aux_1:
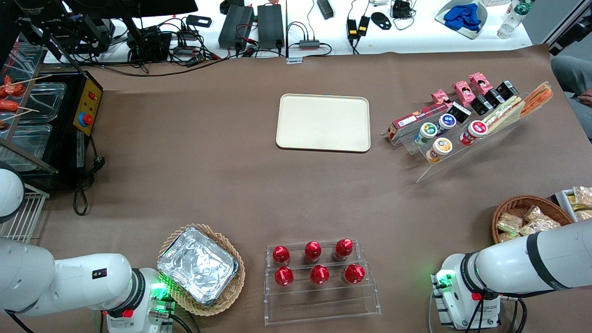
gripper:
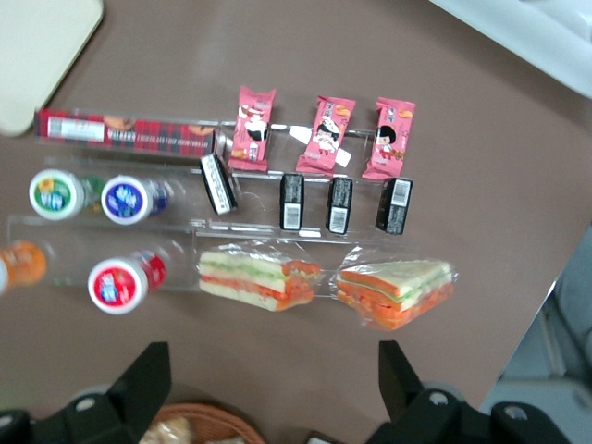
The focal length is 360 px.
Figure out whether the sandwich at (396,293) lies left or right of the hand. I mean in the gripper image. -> Right.
